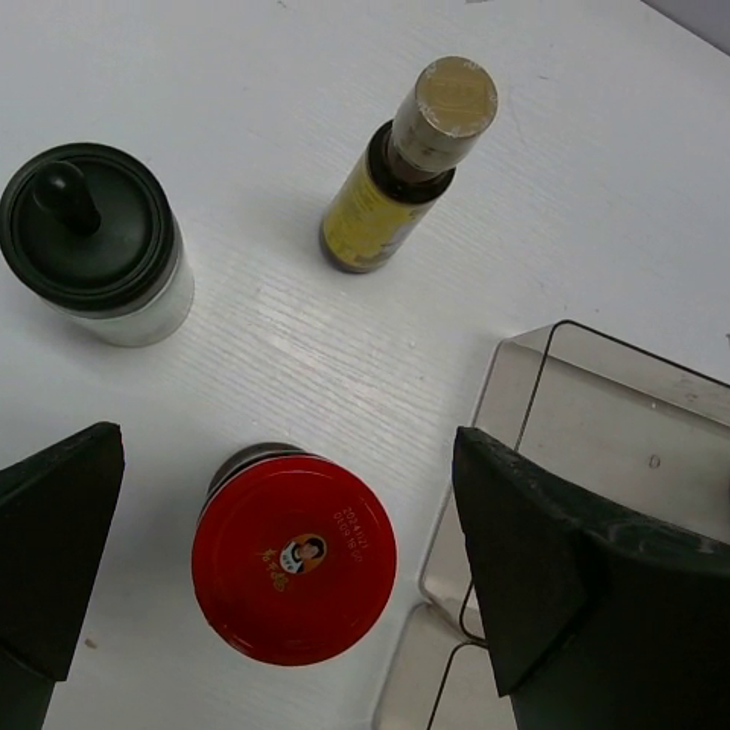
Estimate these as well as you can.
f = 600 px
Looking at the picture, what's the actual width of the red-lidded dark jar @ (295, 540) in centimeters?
6.5 cm
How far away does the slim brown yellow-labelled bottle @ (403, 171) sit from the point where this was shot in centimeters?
22.2 cm
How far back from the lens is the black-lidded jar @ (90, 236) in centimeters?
21.3 cm
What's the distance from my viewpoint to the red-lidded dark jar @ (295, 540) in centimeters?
18.8 cm
